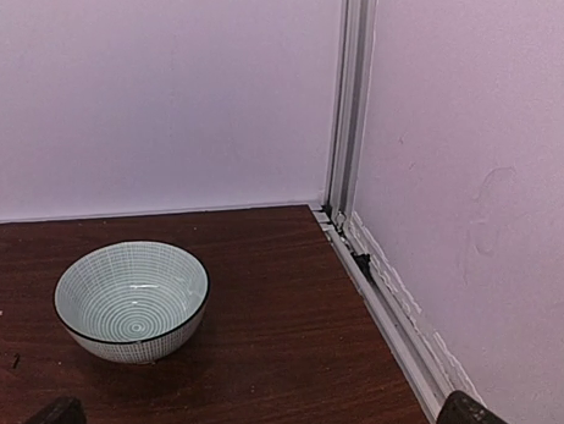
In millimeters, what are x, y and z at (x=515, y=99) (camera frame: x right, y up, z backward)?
(163, 76, -248)

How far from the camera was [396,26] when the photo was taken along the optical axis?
1.235 feet

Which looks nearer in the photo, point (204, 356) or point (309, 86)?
point (204, 356)

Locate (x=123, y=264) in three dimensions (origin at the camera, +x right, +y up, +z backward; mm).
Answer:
(-124, -42, -308)

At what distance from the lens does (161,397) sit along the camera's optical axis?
0.260m

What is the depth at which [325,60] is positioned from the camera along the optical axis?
0.452 m

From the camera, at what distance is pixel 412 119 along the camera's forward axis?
37.5 centimetres

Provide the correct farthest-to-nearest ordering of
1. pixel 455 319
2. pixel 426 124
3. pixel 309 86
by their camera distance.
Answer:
1. pixel 309 86
2. pixel 426 124
3. pixel 455 319

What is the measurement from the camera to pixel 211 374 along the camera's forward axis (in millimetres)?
284

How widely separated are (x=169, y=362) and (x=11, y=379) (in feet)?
0.412

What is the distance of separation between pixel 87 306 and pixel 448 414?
0.268 meters

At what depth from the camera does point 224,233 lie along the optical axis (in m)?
0.450

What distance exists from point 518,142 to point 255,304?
9.78 inches

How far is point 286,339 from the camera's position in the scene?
0.322 meters

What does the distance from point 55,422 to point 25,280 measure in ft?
1.100

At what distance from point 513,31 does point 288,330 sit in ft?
0.937

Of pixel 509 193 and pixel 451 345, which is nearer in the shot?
pixel 509 193

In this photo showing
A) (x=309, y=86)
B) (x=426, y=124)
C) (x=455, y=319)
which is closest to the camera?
(x=455, y=319)

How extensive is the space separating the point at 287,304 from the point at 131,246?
5.64 inches

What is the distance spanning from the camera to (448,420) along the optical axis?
3.51 inches

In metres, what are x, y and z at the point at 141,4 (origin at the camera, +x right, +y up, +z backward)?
(-0.145, 0.217, -0.377)

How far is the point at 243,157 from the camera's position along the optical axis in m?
0.484

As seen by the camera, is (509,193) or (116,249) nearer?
(509,193)
